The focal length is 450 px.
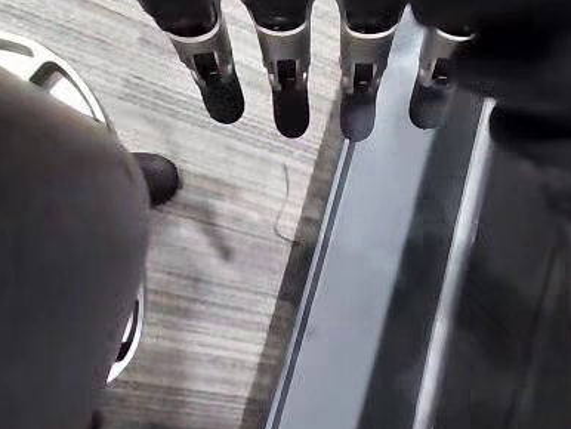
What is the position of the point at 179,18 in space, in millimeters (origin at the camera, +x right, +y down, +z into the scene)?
(-22, -42, 104)

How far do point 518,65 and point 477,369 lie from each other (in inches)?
22.61

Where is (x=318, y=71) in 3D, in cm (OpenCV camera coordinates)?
(5.0, -20.3, 65.3)

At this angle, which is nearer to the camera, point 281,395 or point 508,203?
point 281,395

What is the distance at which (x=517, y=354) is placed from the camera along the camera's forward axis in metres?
0.561

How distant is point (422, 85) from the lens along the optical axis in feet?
0.450

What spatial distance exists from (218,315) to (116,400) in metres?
0.161

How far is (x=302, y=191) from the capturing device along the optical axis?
25.51 inches

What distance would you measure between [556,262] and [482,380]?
18.8 centimetres

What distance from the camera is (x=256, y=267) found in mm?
635

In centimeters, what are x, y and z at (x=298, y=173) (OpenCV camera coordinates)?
(2.0, -5.7, 64.7)

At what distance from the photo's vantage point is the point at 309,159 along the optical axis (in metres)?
0.651

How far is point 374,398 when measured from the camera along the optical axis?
52.5 centimetres

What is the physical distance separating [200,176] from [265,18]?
51.4cm

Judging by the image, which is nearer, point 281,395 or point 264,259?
point 281,395

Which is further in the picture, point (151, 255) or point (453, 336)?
point (151, 255)

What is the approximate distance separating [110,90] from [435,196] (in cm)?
41.8

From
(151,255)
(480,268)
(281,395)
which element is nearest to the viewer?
(281,395)

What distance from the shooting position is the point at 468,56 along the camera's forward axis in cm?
7.0

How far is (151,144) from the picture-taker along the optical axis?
0.602 meters

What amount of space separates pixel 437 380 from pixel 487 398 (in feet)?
0.266

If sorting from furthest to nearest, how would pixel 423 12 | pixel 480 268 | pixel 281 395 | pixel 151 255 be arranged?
1. pixel 151 255
2. pixel 480 268
3. pixel 281 395
4. pixel 423 12

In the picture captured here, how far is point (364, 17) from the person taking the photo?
10.6 cm
